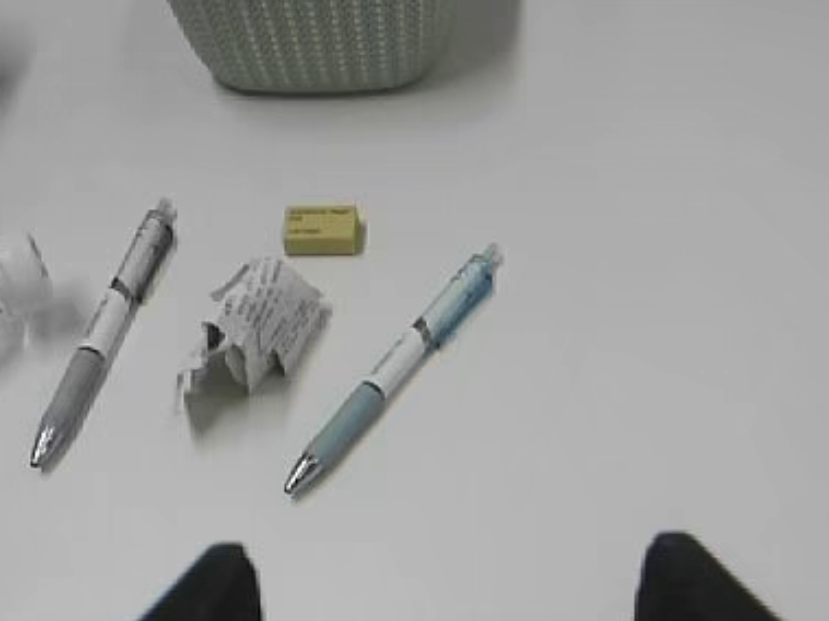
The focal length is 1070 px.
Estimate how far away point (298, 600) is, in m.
0.370
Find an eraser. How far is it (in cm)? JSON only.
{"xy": [318, 230], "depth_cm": 46.7}
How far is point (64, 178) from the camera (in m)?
0.510
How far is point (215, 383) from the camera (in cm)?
42.9
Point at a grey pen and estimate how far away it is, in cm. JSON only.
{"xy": [154, 241], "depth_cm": 47.1}
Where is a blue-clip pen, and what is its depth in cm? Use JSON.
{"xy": [473, 283], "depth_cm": 44.7}
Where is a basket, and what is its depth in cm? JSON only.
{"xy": [313, 1], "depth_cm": 48.3}
